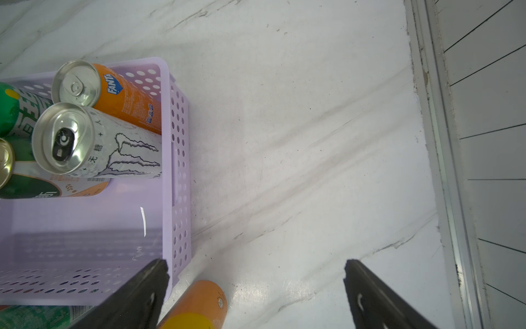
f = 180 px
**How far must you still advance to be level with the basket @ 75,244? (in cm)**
14.4 cm

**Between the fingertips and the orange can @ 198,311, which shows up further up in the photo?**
the fingertips

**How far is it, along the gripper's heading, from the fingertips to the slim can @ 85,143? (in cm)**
7.3 cm

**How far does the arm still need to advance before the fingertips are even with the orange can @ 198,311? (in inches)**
1.9 in

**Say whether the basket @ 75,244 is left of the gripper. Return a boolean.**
true

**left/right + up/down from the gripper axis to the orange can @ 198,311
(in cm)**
left 6.4 cm, down 13.4 cm

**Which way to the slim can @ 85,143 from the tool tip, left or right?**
left

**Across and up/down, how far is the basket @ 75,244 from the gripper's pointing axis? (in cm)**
left 29.0 cm, down 15.0 cm

